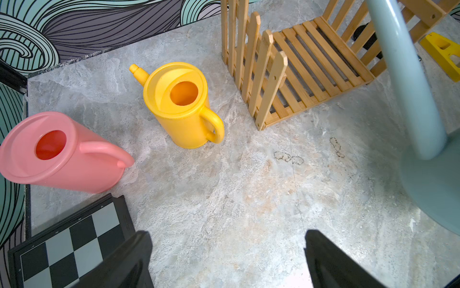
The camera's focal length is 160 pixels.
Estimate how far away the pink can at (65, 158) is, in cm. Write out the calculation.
Actual size ≈ 9.5 cm
Edge pixels: (62, 188), (71, 119)
Size in the image = √((71 − 62)² + (188 − 119)²) = 70 px
Distance from the camera = focal length × actual size / size in the image = 160 × 9.5 / 70 = 21.7 cm
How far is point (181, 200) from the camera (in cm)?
29.7
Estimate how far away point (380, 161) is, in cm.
31.8
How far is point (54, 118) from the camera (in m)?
0.221
